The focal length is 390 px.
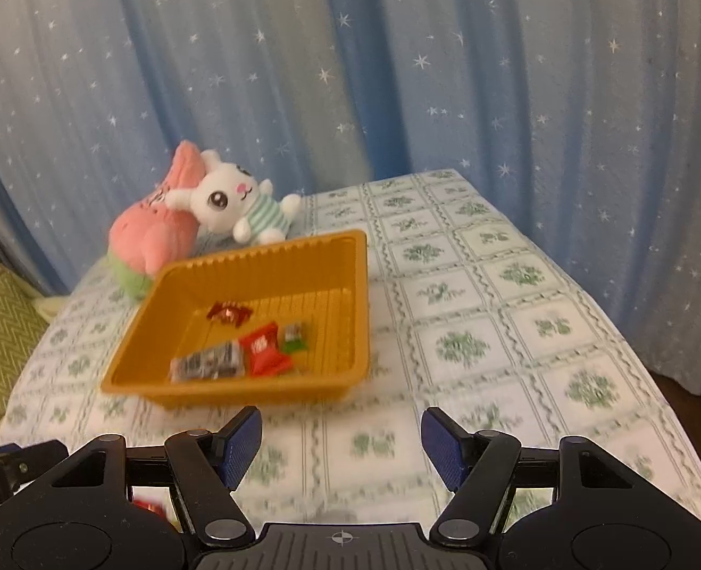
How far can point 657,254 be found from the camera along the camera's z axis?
82.6 centimetres

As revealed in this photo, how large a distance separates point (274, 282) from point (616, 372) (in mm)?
390

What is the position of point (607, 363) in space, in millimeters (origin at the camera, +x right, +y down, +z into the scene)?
(243, 69, 314)

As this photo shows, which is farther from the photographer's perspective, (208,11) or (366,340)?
(208,11)

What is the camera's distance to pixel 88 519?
4.7 centimetres

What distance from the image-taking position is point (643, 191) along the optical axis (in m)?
0.651

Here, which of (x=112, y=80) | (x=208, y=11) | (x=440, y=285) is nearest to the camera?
(x=440, y=285)

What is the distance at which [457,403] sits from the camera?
32.5 cm

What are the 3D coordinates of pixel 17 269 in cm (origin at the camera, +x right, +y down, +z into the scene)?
(-121.8, -9.1, 108.5)

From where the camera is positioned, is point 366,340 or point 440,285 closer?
point 366,340

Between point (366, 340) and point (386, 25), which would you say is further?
point (386, 25)

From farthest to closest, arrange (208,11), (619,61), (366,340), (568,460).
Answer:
(208,11), (619,61), (366,340), (568,460)

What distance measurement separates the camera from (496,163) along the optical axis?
781 mm

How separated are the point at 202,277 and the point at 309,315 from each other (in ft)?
0.492

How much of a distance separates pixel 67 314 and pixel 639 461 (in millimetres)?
837

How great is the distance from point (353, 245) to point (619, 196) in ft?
2.063

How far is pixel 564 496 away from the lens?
5.8 centimetres

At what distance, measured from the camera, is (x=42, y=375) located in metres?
0.461

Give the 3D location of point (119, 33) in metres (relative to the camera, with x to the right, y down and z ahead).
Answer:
(-0.520, -0.595, 0.668)

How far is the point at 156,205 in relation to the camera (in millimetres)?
545

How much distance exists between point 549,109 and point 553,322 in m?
0.515

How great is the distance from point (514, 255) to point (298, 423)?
12.79 inches

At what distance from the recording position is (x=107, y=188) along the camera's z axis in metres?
0.896
